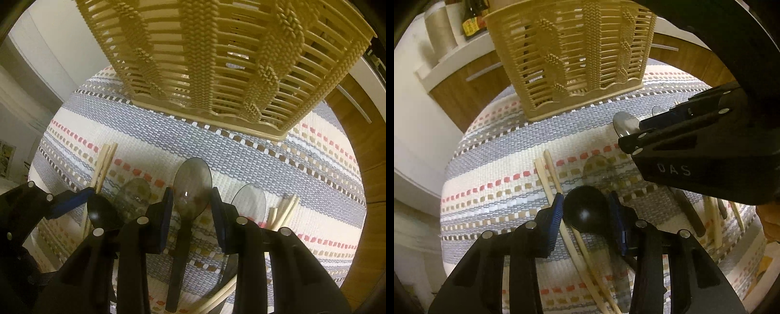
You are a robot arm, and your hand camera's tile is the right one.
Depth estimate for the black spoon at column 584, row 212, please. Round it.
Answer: From where the picture was taken, the black spoon at column 584, row 212 is about 0.11 meters away.
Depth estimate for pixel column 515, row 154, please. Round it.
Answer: From where the picture was taken, pixel column 515, row 154 is about 0.16 meters away.
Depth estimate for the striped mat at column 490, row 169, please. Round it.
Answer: From where the picture was taken, the striped mat at column 490, row 169 is about 0.16 meters away.
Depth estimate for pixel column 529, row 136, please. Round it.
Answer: From where the picture was taken, pixel column 529, row 136 is about 0.17 meters away.
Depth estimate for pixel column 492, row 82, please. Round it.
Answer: From where the picture was taken, pixel column 492, row 82 is about 0.29 meters away.
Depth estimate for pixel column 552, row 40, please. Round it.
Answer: From where the picture was taken, pixel column 552, row 40 is about 0.10 meters away.
